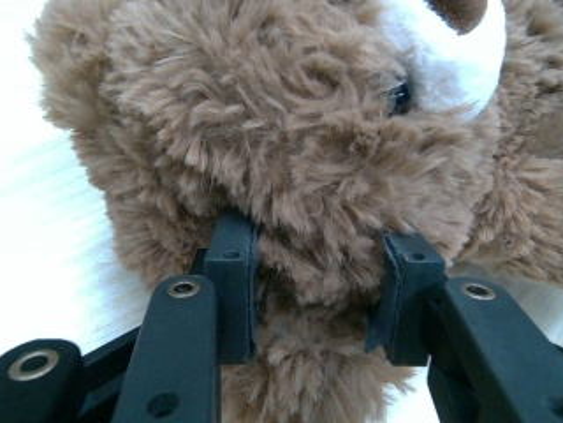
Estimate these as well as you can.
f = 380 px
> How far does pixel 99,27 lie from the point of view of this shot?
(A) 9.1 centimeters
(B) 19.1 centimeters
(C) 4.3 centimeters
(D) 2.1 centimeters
(A)
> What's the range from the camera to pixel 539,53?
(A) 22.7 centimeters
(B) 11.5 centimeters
(B)
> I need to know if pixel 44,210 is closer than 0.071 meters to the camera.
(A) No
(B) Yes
(A)
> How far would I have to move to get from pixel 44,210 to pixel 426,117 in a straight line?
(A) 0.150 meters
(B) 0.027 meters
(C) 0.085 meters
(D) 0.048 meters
(A)
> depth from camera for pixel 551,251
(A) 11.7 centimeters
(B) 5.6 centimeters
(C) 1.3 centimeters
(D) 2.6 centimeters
(A)
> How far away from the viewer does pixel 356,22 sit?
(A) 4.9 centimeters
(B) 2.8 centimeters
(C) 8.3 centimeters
(C)
